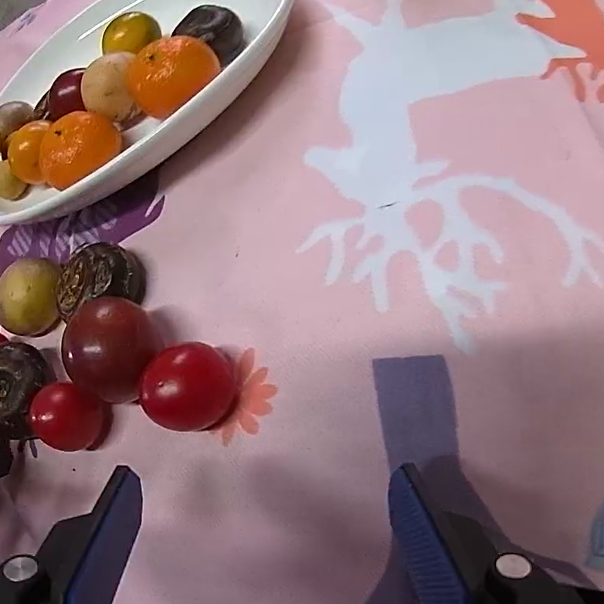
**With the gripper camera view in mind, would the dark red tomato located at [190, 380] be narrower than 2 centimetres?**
No

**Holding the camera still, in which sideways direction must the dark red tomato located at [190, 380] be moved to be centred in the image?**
right

